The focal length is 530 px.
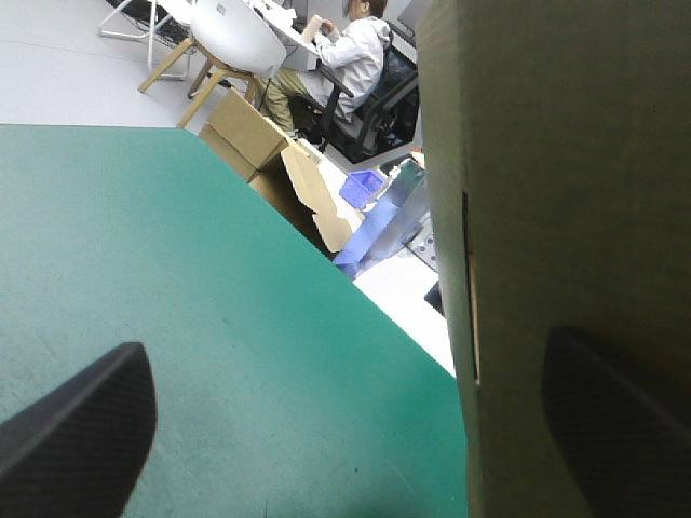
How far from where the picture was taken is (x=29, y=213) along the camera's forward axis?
0.51 m

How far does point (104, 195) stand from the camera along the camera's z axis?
60.4cm

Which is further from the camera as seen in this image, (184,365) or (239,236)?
(239,236)

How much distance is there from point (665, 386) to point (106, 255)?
0.53 meters

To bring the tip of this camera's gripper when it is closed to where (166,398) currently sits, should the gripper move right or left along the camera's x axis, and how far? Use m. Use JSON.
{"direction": "left", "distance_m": 0.147}

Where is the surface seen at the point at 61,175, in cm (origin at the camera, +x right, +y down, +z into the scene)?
(-30.5, -6.2, 58.8)

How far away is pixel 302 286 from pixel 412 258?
572 millimetres

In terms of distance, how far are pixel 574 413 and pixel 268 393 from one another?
446 mm

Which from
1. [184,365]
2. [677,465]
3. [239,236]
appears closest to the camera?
[677,465]

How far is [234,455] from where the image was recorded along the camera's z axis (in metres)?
0.44

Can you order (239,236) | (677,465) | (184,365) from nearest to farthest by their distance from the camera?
(677,465), (184,365), (239,236)

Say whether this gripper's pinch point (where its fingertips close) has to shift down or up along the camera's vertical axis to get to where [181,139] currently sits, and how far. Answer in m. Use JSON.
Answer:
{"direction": "up", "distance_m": 0.176}

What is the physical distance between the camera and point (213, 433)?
0.45m

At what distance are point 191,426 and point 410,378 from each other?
0.34 m

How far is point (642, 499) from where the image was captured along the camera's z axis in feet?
0.28

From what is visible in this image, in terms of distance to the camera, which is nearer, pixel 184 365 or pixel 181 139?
pixel 184 365

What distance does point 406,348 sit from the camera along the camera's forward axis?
29.70 inches

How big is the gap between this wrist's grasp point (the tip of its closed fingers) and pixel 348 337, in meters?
0.57

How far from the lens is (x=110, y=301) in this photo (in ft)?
1.61

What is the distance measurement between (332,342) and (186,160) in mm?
352

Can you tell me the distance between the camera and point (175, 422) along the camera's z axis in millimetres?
435

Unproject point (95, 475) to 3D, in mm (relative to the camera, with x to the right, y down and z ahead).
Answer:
(-43, 43, 95)

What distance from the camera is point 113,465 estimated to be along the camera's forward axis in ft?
0.33

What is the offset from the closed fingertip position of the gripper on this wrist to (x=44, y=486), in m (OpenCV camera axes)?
(-0.045, 0.006, -0.040)

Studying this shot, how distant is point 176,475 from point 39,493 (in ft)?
1.19

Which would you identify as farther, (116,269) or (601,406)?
(116,269)

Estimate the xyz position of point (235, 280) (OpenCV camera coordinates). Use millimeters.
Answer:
(-124, 56, 630)
